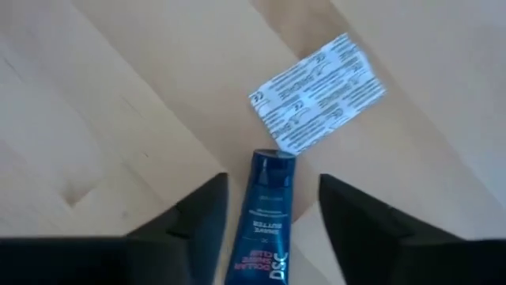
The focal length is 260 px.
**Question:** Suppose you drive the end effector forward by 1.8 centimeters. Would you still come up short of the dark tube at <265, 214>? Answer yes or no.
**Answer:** yes

